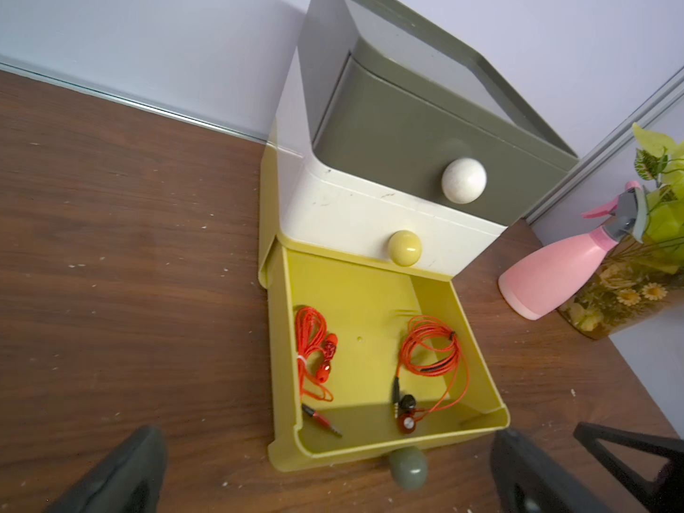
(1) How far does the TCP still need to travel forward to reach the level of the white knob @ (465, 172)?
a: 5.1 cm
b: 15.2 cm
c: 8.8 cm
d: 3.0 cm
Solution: b
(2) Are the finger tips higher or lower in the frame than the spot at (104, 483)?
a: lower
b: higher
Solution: b
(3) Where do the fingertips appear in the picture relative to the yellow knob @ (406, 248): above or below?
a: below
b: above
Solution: a
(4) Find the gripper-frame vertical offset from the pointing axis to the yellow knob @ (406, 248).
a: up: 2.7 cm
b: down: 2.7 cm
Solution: b
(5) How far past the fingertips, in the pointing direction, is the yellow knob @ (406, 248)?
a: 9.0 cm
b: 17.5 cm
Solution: b
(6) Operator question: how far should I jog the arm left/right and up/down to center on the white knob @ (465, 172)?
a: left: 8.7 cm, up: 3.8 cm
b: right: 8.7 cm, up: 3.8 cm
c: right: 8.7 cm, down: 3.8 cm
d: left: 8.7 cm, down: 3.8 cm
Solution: b
